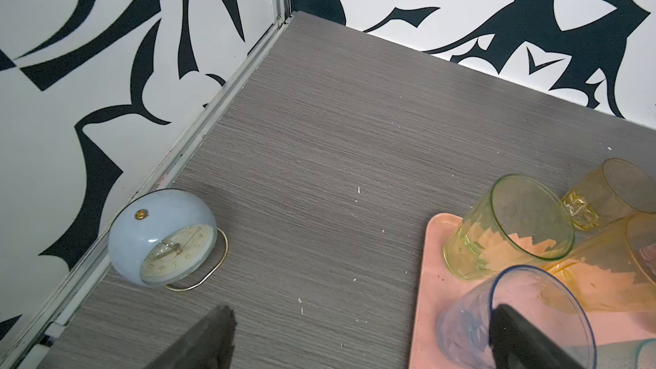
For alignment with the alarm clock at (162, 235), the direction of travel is left.
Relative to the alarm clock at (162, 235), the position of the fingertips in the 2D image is lower.
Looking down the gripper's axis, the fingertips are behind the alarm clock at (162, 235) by 13.3 centimeters.
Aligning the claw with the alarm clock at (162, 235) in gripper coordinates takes 17.6 centimeters left and 7.0 centimeters down.
